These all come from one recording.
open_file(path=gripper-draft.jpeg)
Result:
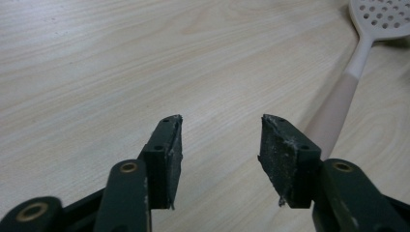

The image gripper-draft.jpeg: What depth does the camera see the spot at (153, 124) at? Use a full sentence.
The spot at (153, 124) is at a depth of 15.1 cm.
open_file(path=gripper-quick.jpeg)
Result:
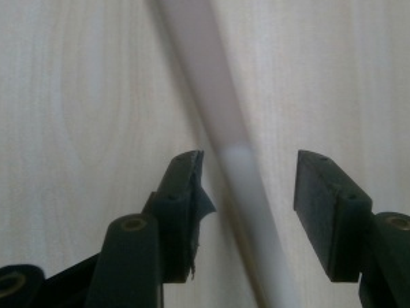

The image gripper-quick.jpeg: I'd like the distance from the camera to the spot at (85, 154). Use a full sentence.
The estimated depth of the spot at (85, 154) from the camera is 13.3 cm.
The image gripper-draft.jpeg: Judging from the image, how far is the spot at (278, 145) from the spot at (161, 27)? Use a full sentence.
Measured in 3D, the distance from the spot at (278, 145) to the spot at (161, 27) is 17.0 cm.
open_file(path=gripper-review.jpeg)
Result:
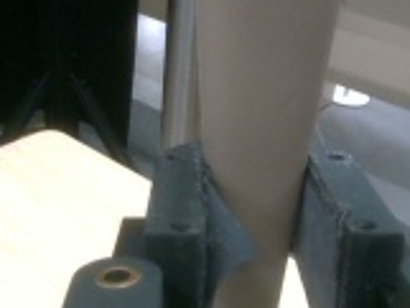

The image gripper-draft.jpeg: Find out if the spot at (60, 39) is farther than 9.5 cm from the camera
yes
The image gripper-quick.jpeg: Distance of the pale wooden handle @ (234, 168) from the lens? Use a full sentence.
Relative to the camera, the pale wooden handle @ (234, 168) sits at a depth of 13.8 cm.
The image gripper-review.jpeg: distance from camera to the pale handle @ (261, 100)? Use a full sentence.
In camera coordinates, the pale handle @ (261, 100) has a depth of 8.3 cm.
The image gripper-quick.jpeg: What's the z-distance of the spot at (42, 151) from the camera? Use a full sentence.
In camera coordinates, the spot at (42, 151) has a depth of 13.1 cm.
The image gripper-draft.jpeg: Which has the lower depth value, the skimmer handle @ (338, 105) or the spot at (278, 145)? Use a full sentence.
For the skimmer handle @ (338, 105) versus the spot at (278, 145), closer to the camera is the spot at (278, 145).
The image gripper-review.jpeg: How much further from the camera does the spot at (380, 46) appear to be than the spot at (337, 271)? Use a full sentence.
The distance from the camera to the spot at (380, 46) exceeds that to the spot at (337, 271) by 159.8 cm.
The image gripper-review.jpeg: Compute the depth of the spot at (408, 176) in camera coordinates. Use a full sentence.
The photo places the spot at (408, 176) at a depth of 198.8 cm.
